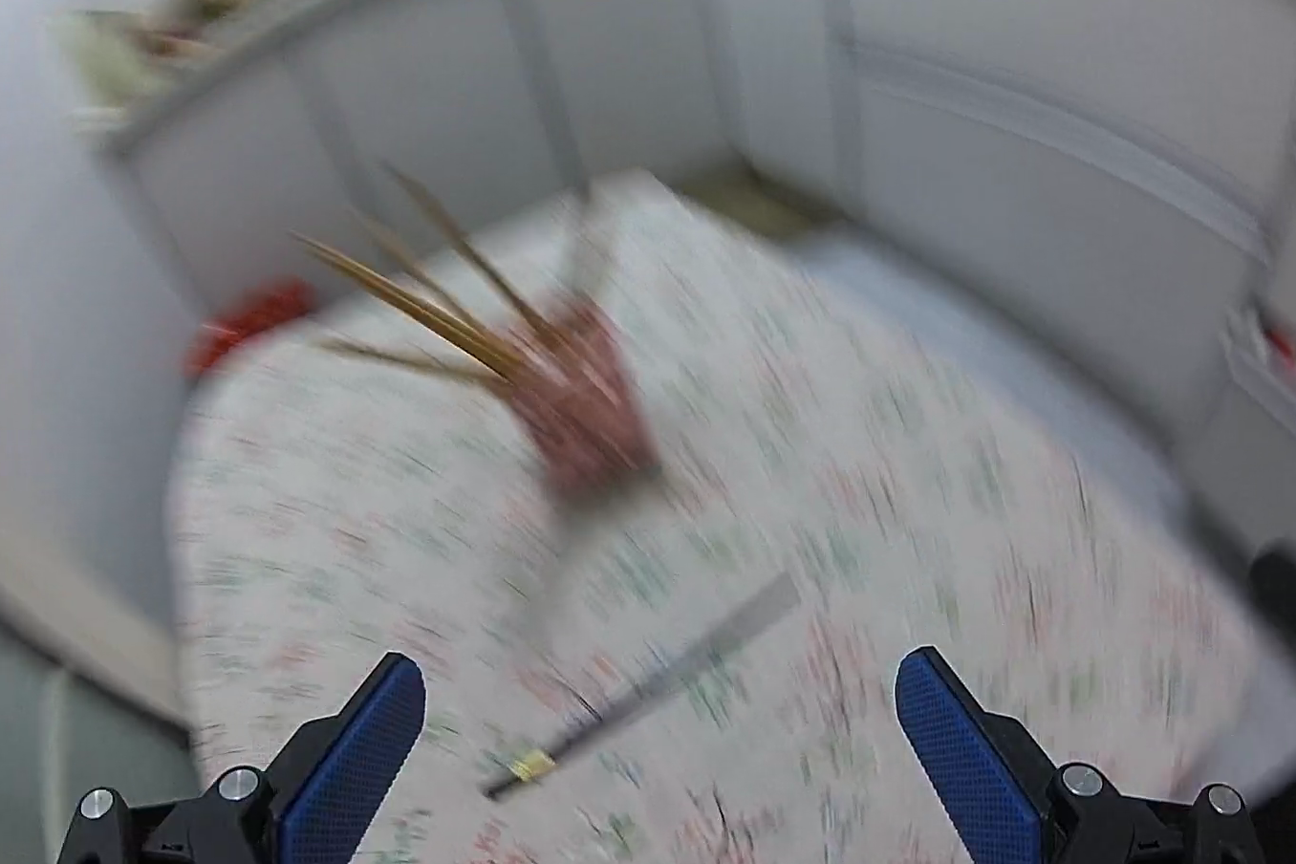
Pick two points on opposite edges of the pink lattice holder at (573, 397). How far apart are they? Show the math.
True size ≈ 6.4 cm
Edges: (524, 426), (628, 378)
Size in pixels = √((628 - 524)² + (426 - 378)²) = 115 px
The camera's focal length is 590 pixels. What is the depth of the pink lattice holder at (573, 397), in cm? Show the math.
Depth = focal length · true size / size in pixels = 590 · 6.4 / 115 = 32.8 cm
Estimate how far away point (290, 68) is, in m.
0.642
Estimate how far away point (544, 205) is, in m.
1.100
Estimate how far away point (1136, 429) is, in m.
0.635
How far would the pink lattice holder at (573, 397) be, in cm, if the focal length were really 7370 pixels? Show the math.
Depth = focal length · true size / size in pixels = 7370 · 6.4 / 115 = 410.2 cm
